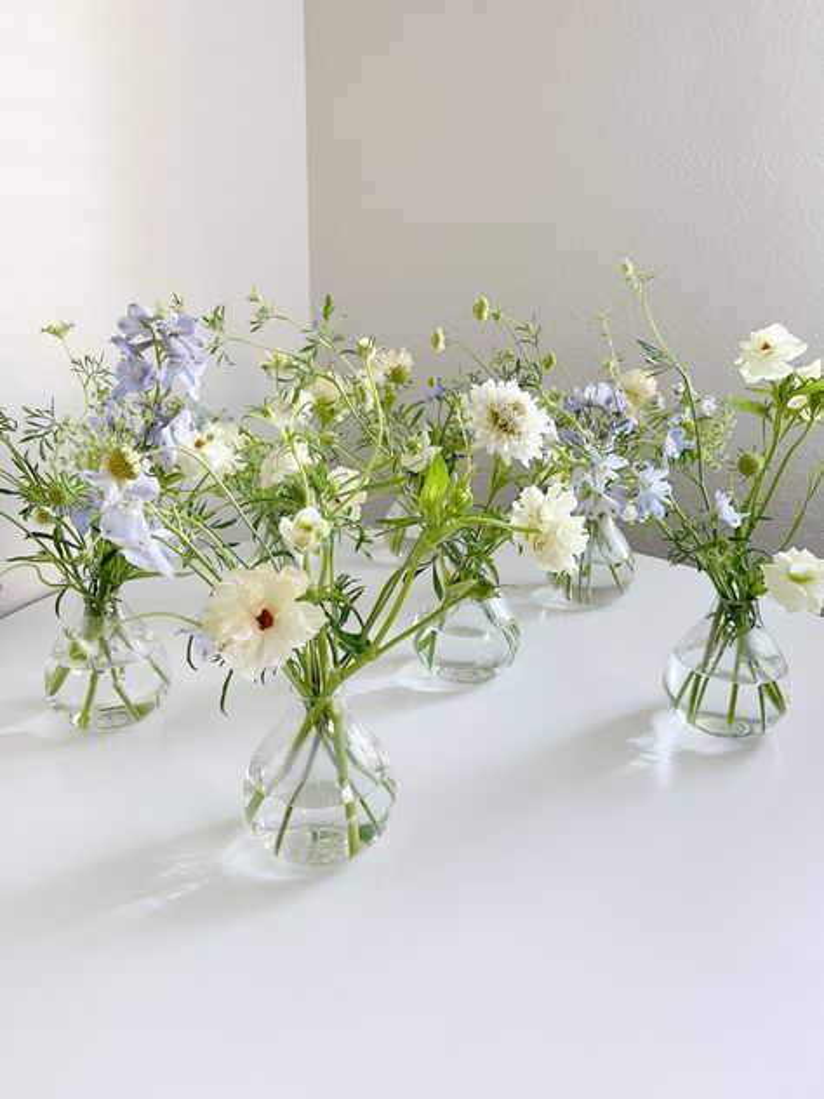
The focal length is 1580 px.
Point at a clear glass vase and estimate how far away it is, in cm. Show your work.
Pixel: (318, 785)
Edges: (312, 865), (325, 696)
Span in the image = sqrt((325 - 312)^2 + (865 - 696)^2) = 169 px
Physical span ≈ 12.2 cm
Depth = focal length * physical span / span in the image = 1580 * 12.2 / 169 = 114.1 cm
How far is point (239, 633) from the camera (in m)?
0.970
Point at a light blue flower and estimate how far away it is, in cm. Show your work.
Pixel: (139, 538)
Edges: (110, 506), (174, 572)
Span in the image = sqrt((174 - 110)^2 + (572 - 506)^2) = 92 px
Physical span ≈ 5.8 cm
Depth = focal length * physical span / span in the image = 1580 * 5.8 / 92 = 99.6 cm
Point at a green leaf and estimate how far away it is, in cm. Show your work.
Pixel: (433, 489)
Edges: (430, 524), (438, 454)
Span in the image = sqrt((438 - 430)^2 + (524 - 454)^2) = 70 px
Physical span ≈ 4.7 cm
Depth = focal length * physical span / span in the image = 1580 * 4.7 / 70 = 106.1 cm
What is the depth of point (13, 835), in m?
1.190
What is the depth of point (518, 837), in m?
1.202
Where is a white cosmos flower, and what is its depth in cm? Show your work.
Pixel: (259, 618)
Edges: (214, 646), (308, 586)
Span in the image = sqrt((308 - 214)^2 + (646 - 586)^2) = 112 px
Physical span ≈ 6.9 cm
Depth = focal length * physical span / span in the image = 1580 * 6.9 / 112 = 97.3 cm
